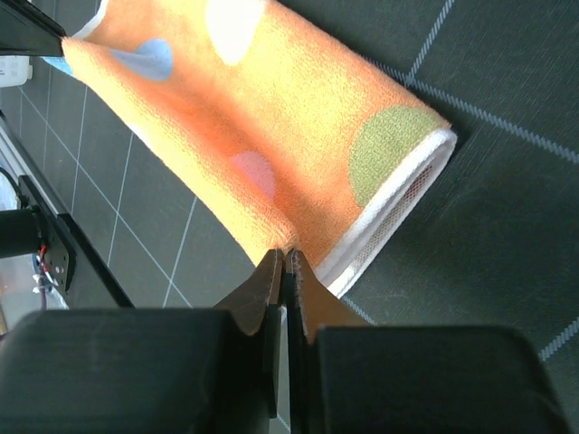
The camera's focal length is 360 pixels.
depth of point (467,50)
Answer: 13.9 cm
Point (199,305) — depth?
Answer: 28.0 cm
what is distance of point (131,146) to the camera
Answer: 31.9 cm
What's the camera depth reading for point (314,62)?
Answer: 15.8 cm
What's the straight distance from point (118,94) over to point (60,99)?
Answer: 27.8 cm
